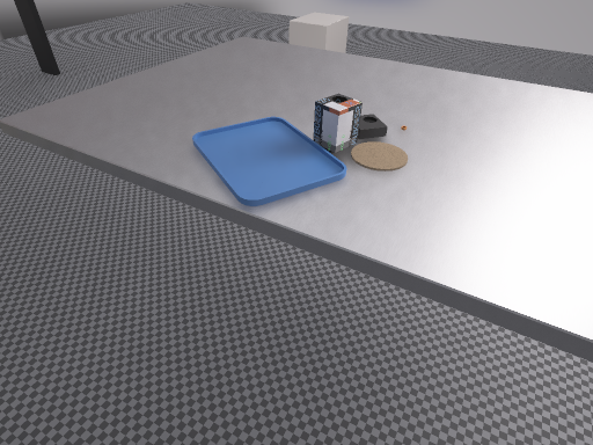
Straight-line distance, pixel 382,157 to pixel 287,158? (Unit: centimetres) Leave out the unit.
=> 16
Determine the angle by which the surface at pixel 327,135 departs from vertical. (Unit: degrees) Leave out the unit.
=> 0
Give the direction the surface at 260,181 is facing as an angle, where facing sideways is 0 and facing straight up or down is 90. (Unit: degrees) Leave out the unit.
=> 90
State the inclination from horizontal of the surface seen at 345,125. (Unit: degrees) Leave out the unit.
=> 90
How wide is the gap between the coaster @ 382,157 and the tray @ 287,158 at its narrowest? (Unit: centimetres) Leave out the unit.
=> 3
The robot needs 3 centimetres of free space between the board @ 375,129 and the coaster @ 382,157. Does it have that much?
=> nope
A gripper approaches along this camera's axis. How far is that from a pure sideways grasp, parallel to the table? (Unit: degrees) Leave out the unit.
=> 39
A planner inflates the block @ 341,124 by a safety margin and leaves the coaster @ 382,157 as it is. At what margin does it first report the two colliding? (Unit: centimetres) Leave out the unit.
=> 1
